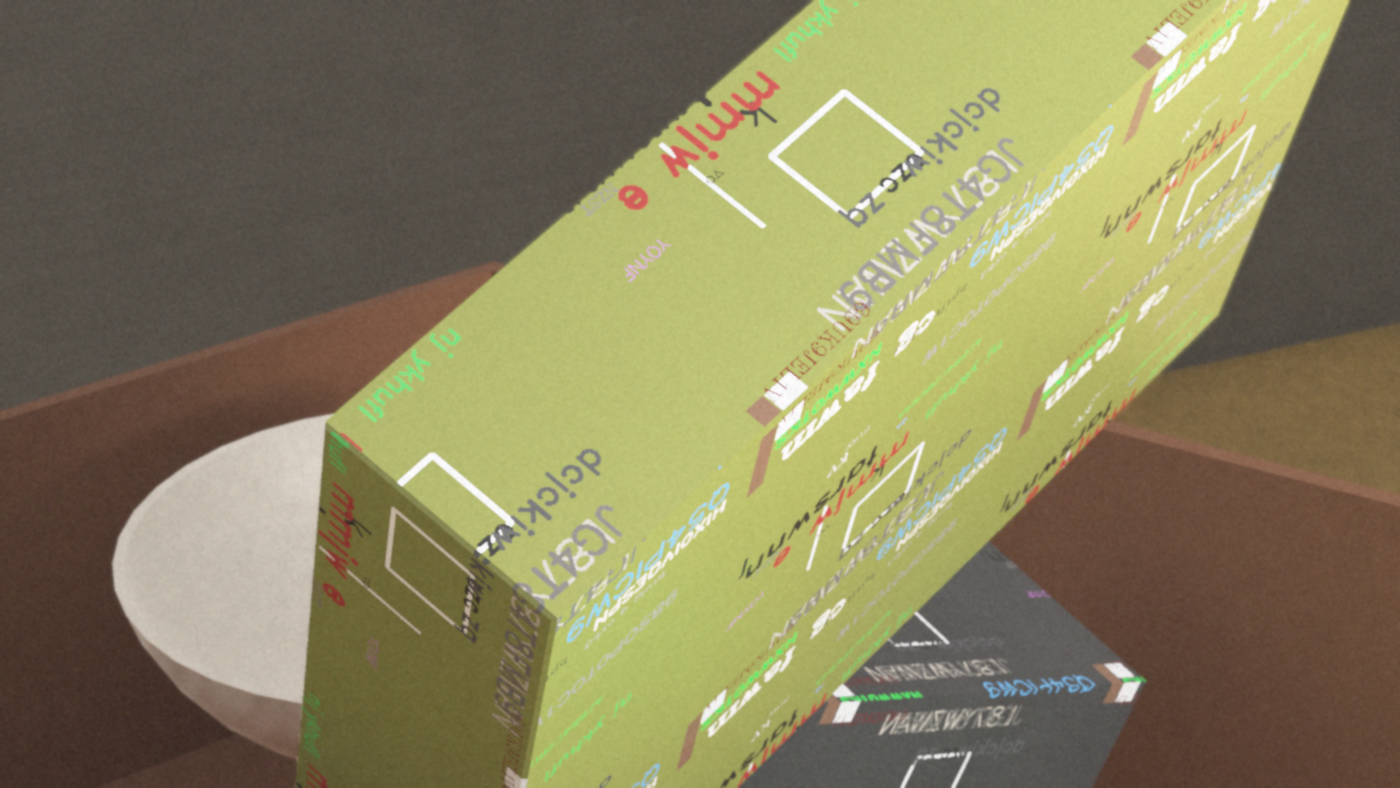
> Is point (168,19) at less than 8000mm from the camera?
yep
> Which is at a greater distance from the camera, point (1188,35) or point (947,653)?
Of point (1188,35) and point (947,653), the camera is farther from point (947,653).
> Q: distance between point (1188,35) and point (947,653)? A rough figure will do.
The distance of point (1188,35) from point (947,653) is about 257mm.
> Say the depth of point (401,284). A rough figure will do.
The depth of point (401,284) is 3503mm.
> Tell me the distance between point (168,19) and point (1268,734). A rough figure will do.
The Euclidean distance from point (168,19) to point (1268,734) measures 2370mm.
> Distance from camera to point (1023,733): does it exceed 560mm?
yep
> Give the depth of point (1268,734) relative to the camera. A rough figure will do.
The photo places point (1268,734) at a depth of 1081mm.
